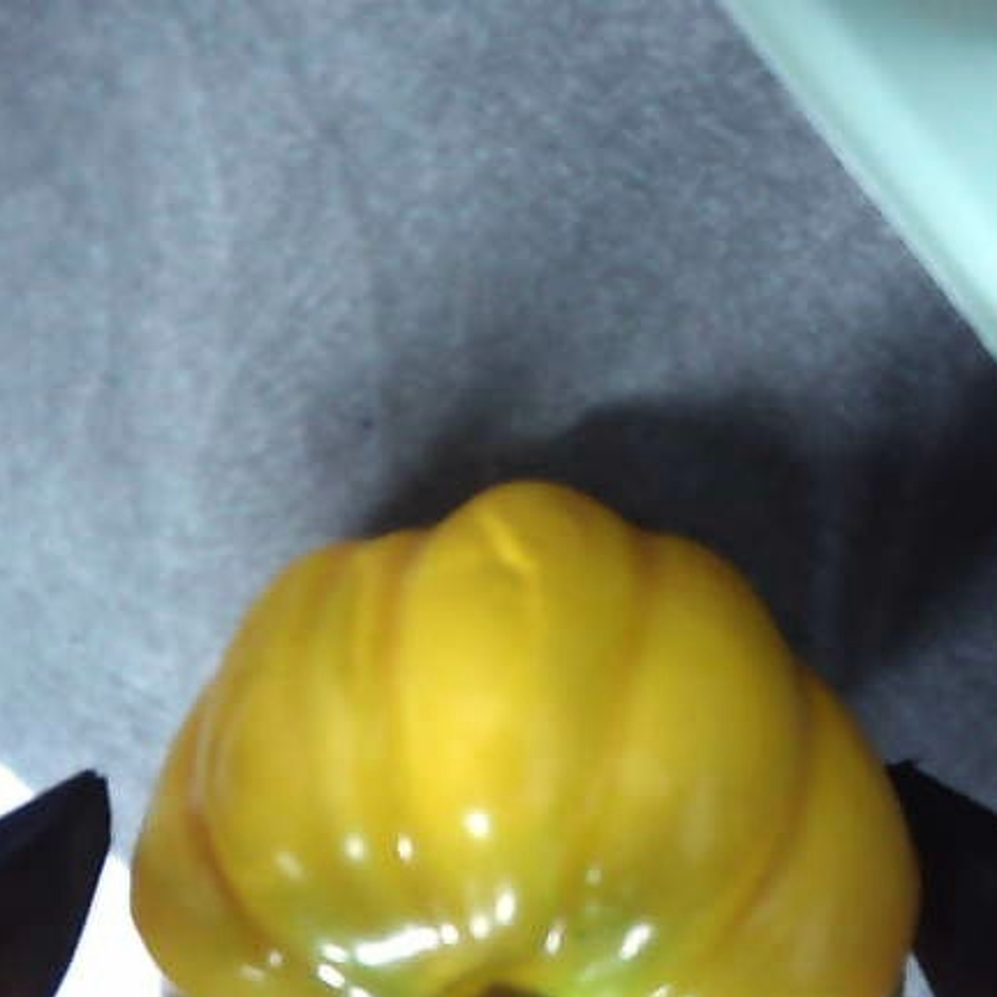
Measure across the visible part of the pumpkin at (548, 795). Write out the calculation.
Physical size ≈ 7.1 cm
Opposite edges: (156, 795), (891, 795)
Size in the image = 891 - 156 = 735 px
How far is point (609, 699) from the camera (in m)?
0.090
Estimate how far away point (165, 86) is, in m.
0.116
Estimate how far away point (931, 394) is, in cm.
11.5
